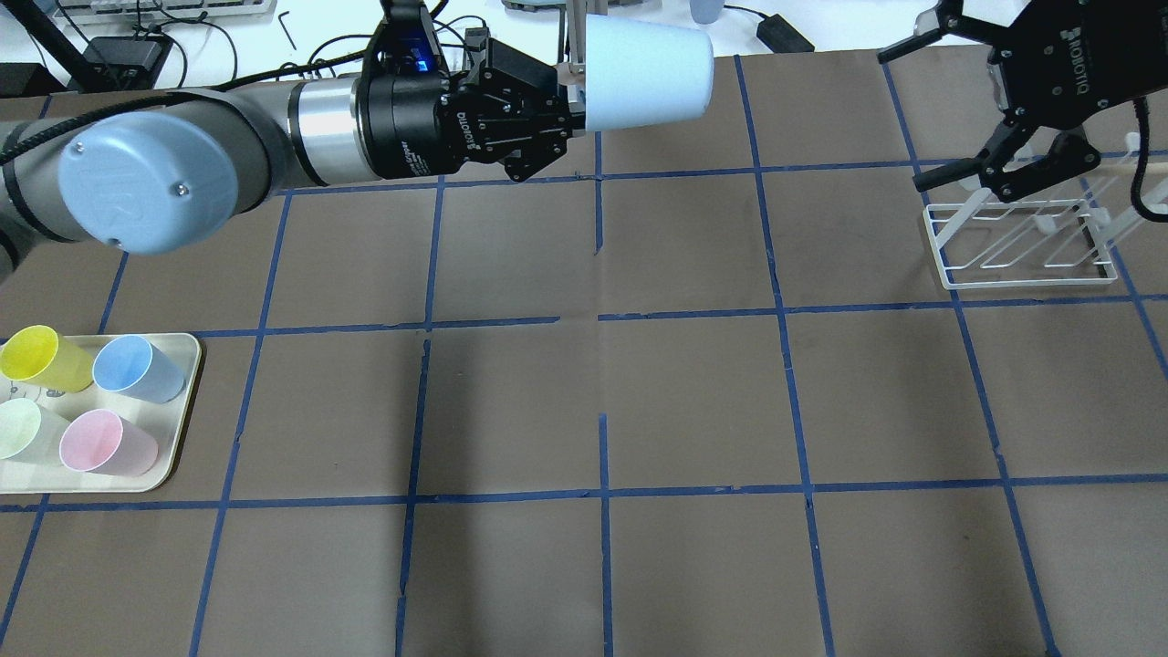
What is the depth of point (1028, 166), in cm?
43.3
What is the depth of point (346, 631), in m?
0.737
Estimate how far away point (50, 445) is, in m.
0.784
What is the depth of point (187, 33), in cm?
129.1
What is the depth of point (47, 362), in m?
0.824
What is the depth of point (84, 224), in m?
0.356
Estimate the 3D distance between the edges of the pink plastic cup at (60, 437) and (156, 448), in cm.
10.1
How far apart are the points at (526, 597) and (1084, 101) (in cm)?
68.4
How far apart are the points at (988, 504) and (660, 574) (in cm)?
40.0
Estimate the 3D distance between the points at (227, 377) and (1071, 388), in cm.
111.2
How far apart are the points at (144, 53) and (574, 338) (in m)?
1.058
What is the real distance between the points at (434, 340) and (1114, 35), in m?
0.753
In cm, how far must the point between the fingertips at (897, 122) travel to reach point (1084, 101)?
10.4
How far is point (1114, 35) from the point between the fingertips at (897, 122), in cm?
11.8
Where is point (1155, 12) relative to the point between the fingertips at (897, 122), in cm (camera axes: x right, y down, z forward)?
9.6, -3.0, -9.3
